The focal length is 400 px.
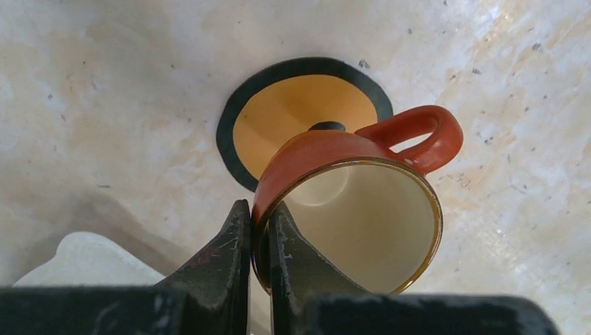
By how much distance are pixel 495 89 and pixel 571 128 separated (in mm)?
52

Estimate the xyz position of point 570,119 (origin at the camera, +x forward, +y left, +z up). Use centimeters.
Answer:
(21.7, -14.5, 2.6)

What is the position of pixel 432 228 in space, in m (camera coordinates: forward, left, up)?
(0.141, -0.047, -0.021)

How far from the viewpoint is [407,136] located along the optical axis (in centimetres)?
14.6

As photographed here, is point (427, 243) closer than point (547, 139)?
Yes

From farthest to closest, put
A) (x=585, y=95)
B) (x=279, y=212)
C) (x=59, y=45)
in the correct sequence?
(x=585, y=95) → (x=59, y=45) → (x=279, y=212)

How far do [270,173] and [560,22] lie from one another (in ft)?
0.521

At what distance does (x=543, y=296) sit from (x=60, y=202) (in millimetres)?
318

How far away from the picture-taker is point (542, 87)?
0.207 m

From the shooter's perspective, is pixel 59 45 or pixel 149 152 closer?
pixel 59 45

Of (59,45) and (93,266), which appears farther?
(93,266)

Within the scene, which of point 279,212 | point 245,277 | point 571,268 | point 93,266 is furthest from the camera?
point 571,268

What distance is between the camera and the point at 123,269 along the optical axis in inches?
9.24

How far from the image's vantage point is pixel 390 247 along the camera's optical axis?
0.511 ft

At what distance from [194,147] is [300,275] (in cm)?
14.5

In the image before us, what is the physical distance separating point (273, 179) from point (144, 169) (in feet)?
0.367

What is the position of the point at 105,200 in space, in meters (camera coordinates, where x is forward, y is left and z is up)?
(0.227, 0.110, -0.019)

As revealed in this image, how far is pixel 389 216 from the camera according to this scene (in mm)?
158

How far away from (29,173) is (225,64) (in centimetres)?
12.9

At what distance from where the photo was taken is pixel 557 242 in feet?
0.851

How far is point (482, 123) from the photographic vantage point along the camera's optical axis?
0.707 feet

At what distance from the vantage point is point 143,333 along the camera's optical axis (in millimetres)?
32

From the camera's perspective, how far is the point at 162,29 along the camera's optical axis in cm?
18.2
